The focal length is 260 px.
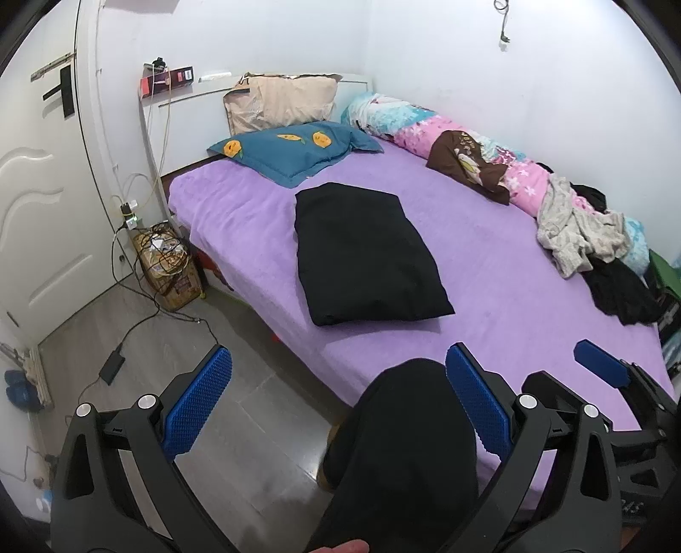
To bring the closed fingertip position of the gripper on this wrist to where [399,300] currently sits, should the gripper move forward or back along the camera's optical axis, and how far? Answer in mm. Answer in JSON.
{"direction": "forward", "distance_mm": 329}

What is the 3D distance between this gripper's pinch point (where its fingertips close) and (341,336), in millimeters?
377

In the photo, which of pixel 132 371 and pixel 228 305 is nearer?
pixel 132 371

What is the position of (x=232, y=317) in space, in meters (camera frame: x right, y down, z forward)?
(-0.443, 0.159, 1.051)

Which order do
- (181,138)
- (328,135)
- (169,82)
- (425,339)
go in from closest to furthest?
(425,339), (169,82), (181,138), (328,135)

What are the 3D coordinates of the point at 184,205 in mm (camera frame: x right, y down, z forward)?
(-542, -264, 794)

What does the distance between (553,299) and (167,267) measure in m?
1.34

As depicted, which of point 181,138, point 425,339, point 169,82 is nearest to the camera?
point 425,339

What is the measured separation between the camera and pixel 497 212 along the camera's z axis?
0.91 m

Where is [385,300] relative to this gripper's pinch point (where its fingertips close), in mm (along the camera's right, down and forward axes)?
(86, 3, 324)

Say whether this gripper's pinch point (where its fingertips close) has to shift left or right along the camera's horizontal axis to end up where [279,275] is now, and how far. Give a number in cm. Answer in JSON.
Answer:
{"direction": "left", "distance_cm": 13.0}

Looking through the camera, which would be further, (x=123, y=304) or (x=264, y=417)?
(x=123, y=304)

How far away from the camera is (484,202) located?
958 millimetres

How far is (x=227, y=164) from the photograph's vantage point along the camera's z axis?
2.976 feet

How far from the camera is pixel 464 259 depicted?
64.8 cm

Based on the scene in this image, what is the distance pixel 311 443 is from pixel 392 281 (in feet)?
2.02

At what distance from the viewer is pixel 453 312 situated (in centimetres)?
44.8

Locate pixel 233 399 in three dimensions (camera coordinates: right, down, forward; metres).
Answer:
(-0.365, 0.423, 0.811)

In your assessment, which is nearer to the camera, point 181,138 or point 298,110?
point 181,138

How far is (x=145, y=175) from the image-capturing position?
89.8 cm

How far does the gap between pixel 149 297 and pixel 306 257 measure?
0.99 metres

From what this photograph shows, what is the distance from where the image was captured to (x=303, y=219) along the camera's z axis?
2.021 feet

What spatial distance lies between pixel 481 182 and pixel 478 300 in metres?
0.72

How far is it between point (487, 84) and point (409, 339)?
1595 millimetres

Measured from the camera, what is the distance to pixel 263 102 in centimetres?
99.4

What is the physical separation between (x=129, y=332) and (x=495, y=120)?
2240 millimetres

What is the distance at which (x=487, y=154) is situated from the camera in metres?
1.09
